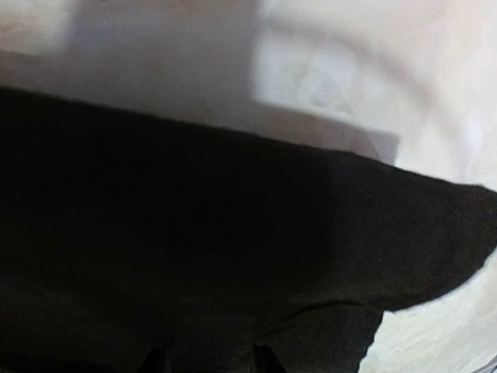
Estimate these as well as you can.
[request] Should the end effector go left or right so it's aligned with the black garment at pixel (x=113, y=234)?
[reply] left
[request] Check the wrist cam and decide if the hand goes up or down to aim at the black garment at pixel (x=113, y=234).
[reply] up
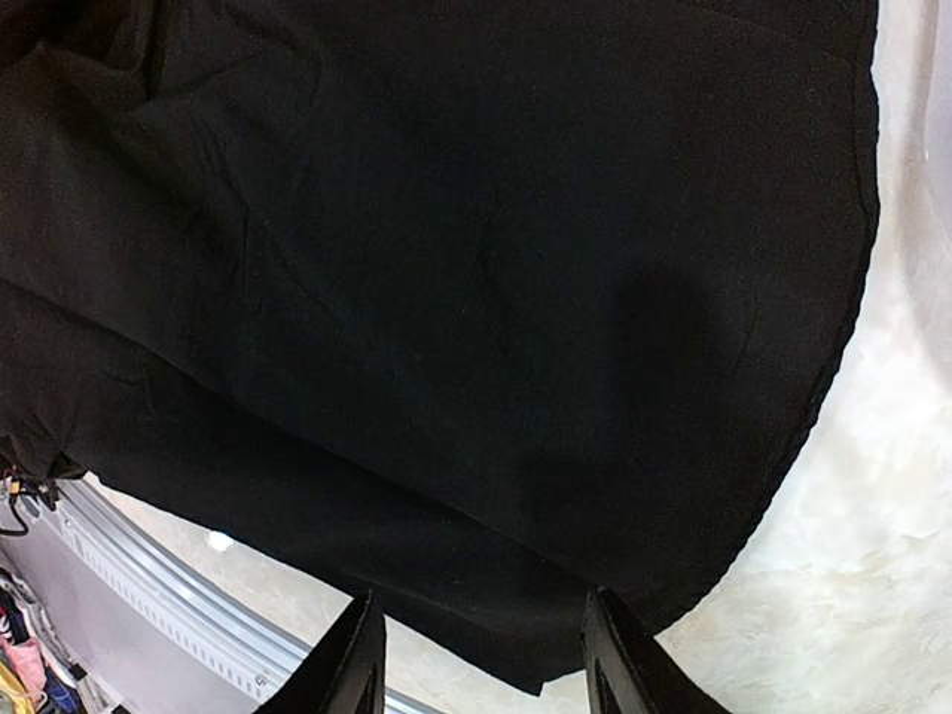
[request] Should the end effector go left or right so it's aligned with the black garment at pixel (x=527, y=256)?
[reply] right
[request] Check the wrist cam and decide if the hand goes up or down to aim at the black garment at pixel (x=527, y=256).
[reply] up
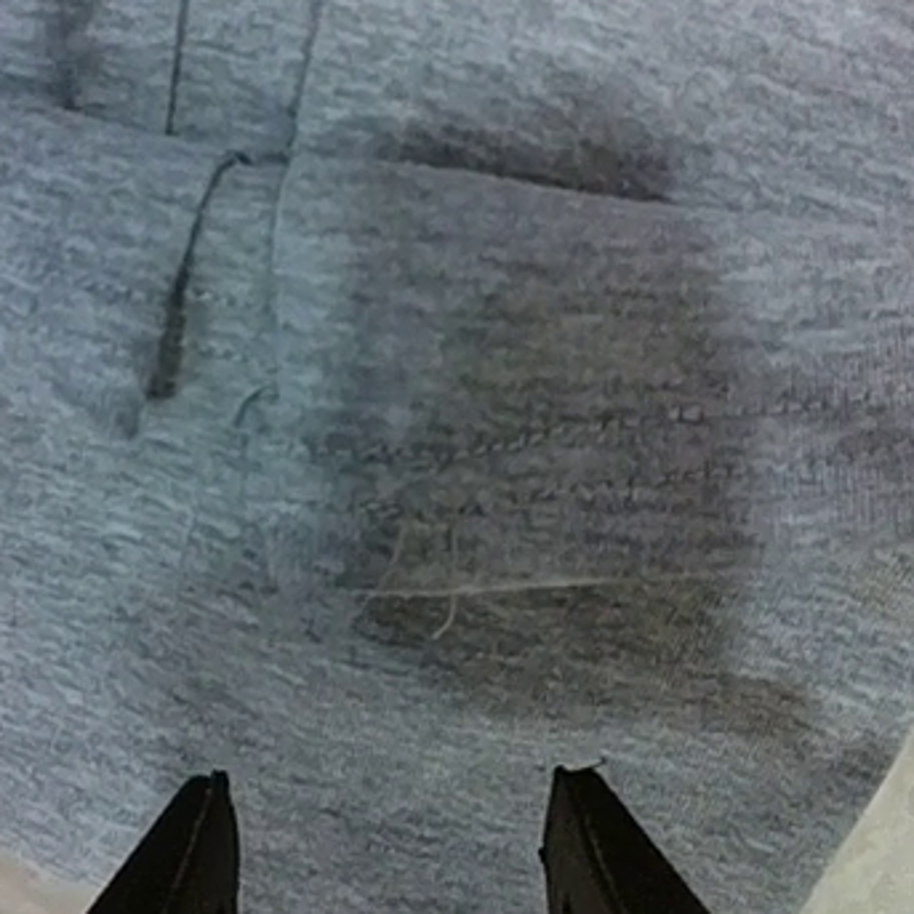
[request] Should the end effector go left or right so it's aligned with the sleeve at pixel (x=526, y=366)?
[reply] right
[request] Check the wrist cam and decide if the hand goes up or down to aim at the sleeve at pixel (x=526, y=366).
[reply] up
